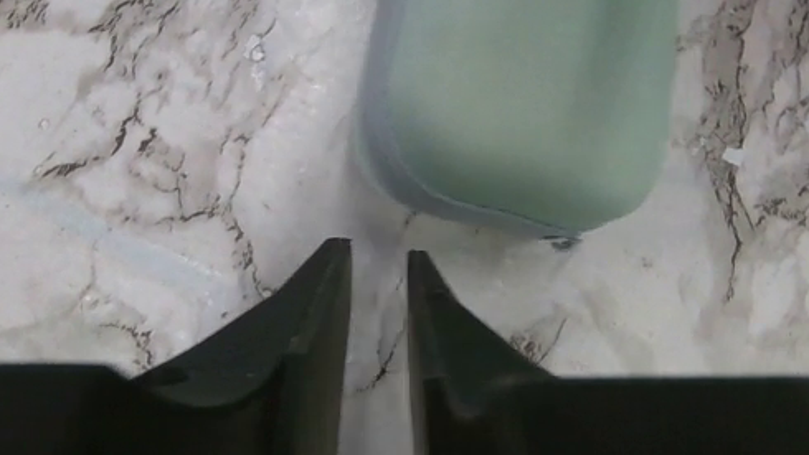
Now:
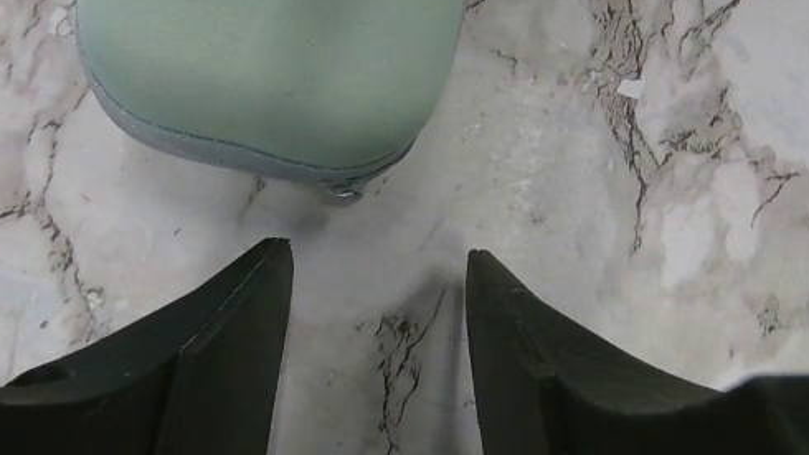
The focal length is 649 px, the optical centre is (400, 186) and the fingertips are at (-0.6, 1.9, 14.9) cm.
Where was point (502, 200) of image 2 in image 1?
[619, 244]
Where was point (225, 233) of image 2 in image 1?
[384, 250]
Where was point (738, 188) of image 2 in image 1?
out of view
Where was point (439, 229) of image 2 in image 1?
[564, 265]
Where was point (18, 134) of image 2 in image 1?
[213, 144]
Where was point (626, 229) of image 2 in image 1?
[721, 280]
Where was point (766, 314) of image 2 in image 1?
out of view
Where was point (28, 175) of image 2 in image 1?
[219, 181]
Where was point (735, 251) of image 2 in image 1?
out of view
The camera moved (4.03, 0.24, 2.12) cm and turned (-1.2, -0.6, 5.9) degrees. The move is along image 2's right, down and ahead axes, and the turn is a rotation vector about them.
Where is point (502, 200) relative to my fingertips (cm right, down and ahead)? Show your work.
In image 1: (619, 244)
Lens distortion: small
With the camera's turn undone = (619, 244) rotated by (1.2, 0.6, -5.9) degrees = (630, 207)
Parallax in x = 630 − 502 = 128 px
Pixels from centre = 630 − 400 = 230 px
Depth = (focal length × move right − pixels from centre × move ahead) ÷ parallax = (649 × 4.03 − 230 × 2.12) ÷ 128 = (2615.47 − 487.6) ÷ 128 = 2127.87 ÷ 128 = 16.6 cm
Right of the camera = (x − centre x) × depth ÷ focal length = (502 − 400) × 16.6 ÷ 649 = 2.6 cm
Down from the camera = (y − centre y) × depth ÷ focal length = (200 − 186) × 16.6 ÷ 649 = 0.4 cm
From the fingertips = (right, down, depth) − fingertips = (2.6, 0.4, 16.6) − (-0.6, 1.9, 14.9) = (3.2, -1.5, 1.7) cm
Between the fingers? no
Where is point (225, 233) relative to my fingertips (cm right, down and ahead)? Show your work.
In image 1: (384, 250)
Lens distortion: small
With the camera's turn undone = (384, 250) rotated by (1.2, 0.6, -5.9) degrees = (397, 237)
Parallax in x = 397 − 225 = 172 px
Pixels from centre = 397 − 400 = -3 px
Depth = (focal length × move right − pixels from centre × move ahead) ÷ parallax = (649 × 4.03 − (-3) × 2.12) ÷ 172 = (2615.47 − (-6.36)) ÷ 172 = 2621.83 ÷ 172 = 15.2 cm
Right of the camera = (x − centre x) × depth ÷ focal length = (225 − 400) × 15.2 ÷ 649 = -4.1 cm
Down from the camera = (y − centre y) × depth ÷ focal length = (233 − 186) × 15.2 ÷ 649 = 1.1 cm
From the fingertips = (right, down, depth) − fingertips = (-4.1, 1.1, 15.2) − (-0.6, 1.9, 14.9) = (-3.5, -0.8, 0.3) cm
Between the fingers? maybe
